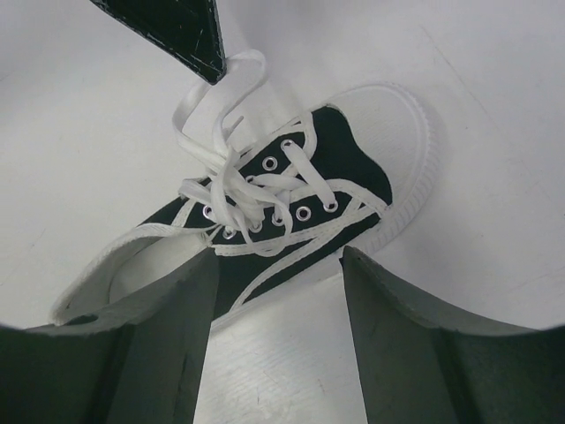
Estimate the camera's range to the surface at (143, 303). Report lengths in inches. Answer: 3.4in, roughly.
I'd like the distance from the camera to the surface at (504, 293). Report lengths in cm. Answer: Approximately 20.0cm.
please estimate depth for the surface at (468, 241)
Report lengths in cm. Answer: About 21.1cm.
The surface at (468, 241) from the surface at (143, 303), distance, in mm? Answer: They're about 194mm apart.
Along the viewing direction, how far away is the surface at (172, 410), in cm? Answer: Looks like 8.9cm.
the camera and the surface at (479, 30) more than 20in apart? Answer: No
